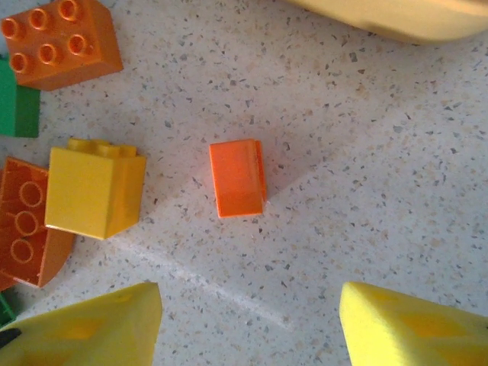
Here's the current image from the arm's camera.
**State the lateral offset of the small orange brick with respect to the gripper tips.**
0.004 m to the left

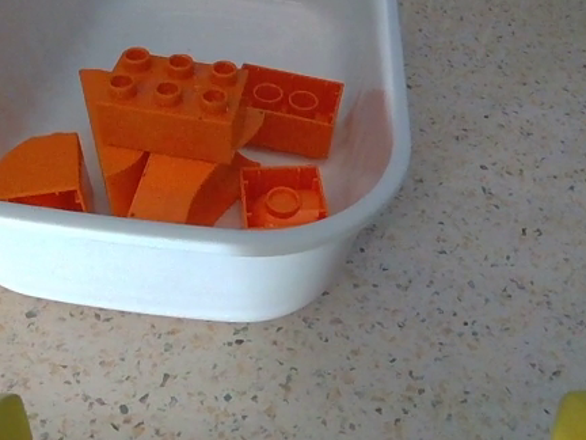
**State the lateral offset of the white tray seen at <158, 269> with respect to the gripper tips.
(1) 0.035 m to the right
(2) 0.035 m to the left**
2

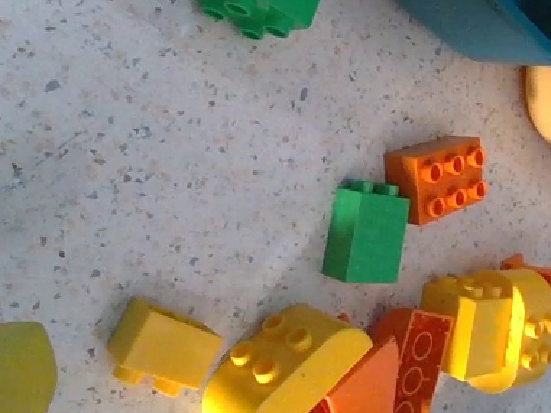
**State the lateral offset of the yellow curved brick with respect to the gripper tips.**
0.015 m to the left

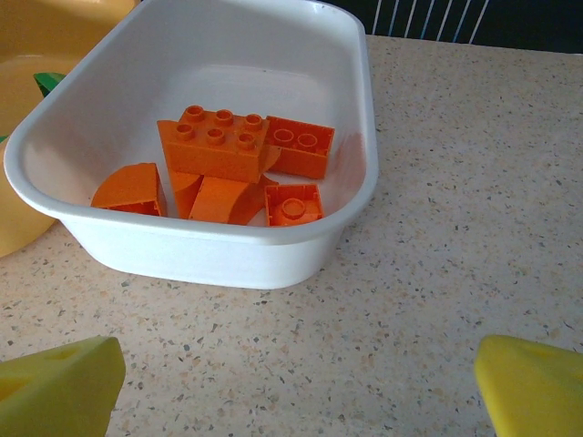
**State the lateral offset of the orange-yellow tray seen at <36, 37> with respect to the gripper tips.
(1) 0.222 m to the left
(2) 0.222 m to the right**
1

